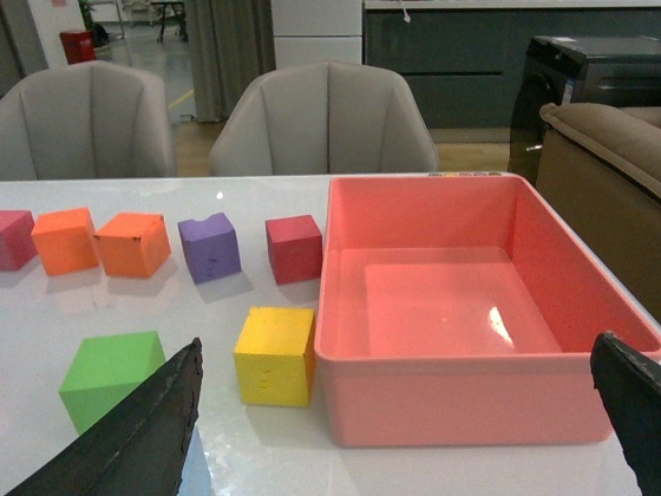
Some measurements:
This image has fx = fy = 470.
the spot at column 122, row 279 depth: 60.1 cm
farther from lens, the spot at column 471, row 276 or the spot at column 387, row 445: the spot at column 471, row 276
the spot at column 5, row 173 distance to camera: 104.0 cm
